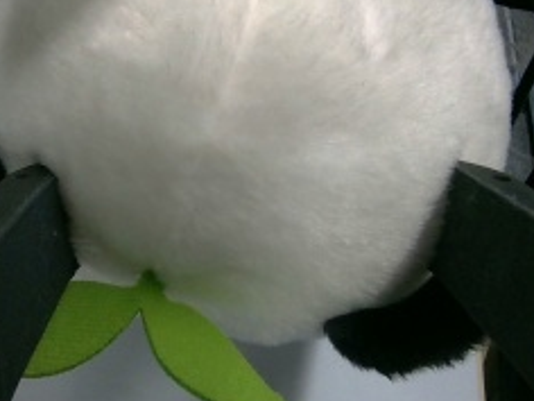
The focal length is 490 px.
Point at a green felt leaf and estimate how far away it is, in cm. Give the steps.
Position in the image: (202, 361)
Opposite edges: (180, 384), (226, 338)
Apparent size = sqrt((226 - 180)^2 + (384 - 338)^2) = 65 px
Actual size ≈ 1.1 cm
Depth = focal length * actual size / apparent size = 490 * 1.1 / 65 = 8.3 cm
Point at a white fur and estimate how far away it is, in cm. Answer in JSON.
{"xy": [245, 78], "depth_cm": 7.4}
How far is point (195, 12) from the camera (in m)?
0.074
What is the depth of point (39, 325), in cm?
7.9
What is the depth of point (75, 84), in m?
0.080
